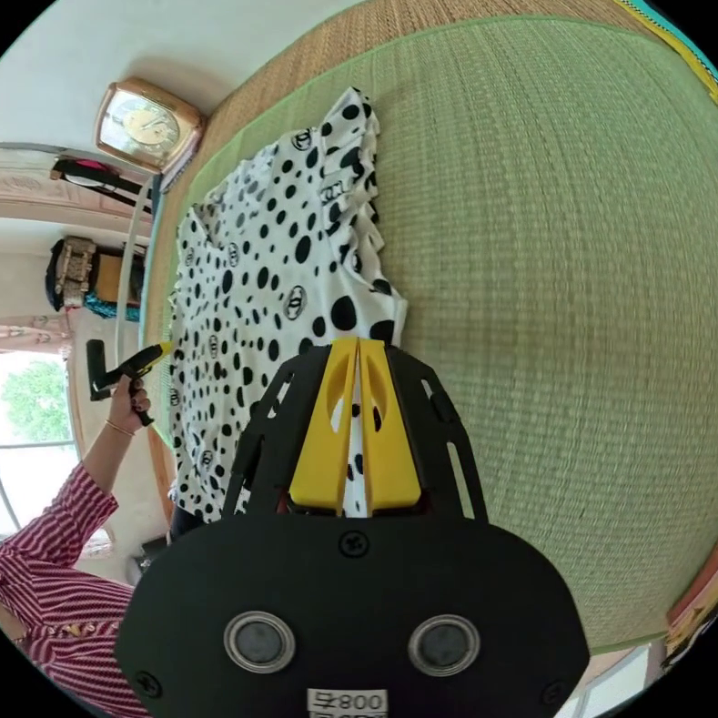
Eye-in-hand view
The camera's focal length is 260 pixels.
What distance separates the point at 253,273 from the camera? The point at 253,273 sits about 31.5 cm away.
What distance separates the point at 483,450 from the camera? The point at 483,450 sits about 16.9 cm away.
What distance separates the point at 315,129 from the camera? The point at 315,129 sits about 23.6 cm away.
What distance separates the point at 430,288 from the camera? The point at 430,288 sits about 19.1 cm away.
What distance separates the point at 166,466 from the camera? The point at 166,466 sits about 244.4 cm away.
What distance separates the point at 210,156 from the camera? The point at 210,156 sits about 44.6 cm away.
